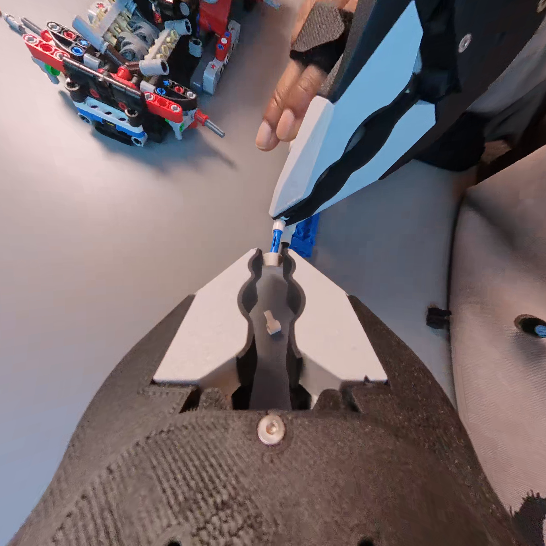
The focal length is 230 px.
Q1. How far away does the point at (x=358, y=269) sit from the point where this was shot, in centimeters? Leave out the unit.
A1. 19.4

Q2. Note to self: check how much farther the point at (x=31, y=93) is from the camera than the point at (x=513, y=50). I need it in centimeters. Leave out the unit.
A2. 3.6

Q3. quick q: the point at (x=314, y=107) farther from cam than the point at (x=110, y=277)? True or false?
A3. False

